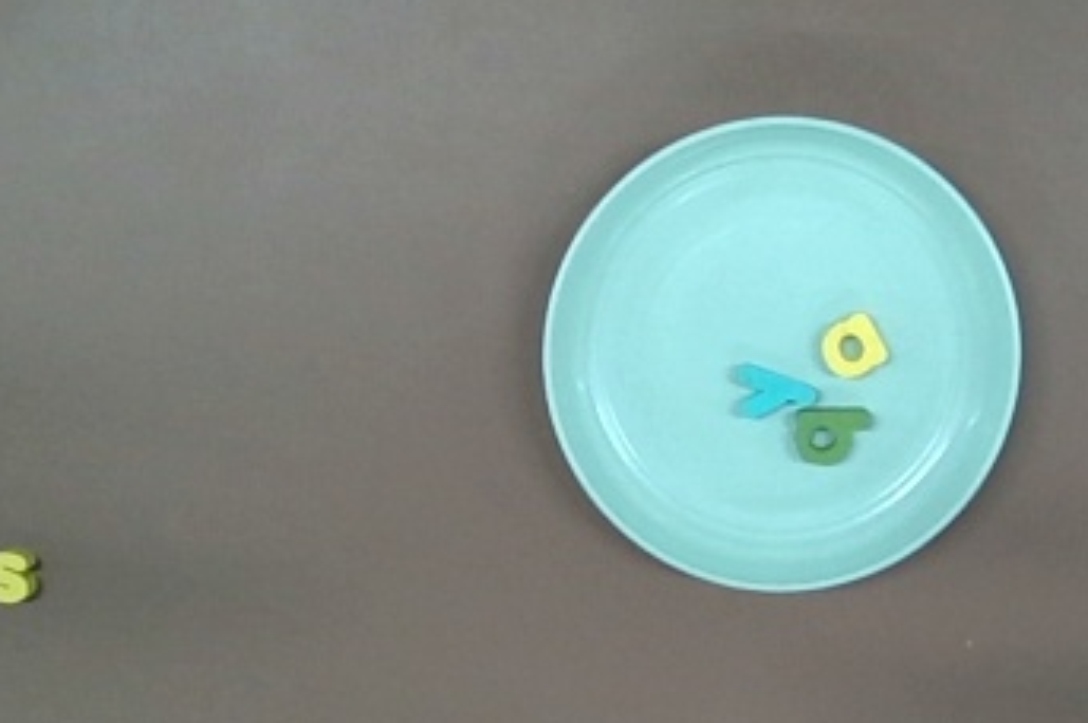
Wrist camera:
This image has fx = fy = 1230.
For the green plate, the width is 7.9 in.
